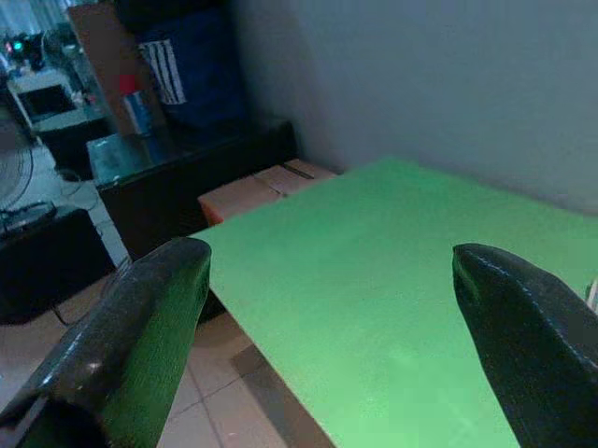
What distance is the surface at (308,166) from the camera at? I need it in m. Maybe 0.948 m.
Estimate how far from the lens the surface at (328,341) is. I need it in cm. Roughly 36.5 cm.
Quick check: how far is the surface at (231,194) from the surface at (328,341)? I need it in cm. Roughly 57.6 cm in a straight line.
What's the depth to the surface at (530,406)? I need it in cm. Looks like 7.0 cm.
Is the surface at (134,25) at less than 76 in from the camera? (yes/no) Yes.
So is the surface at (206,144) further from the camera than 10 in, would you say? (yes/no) Yes.
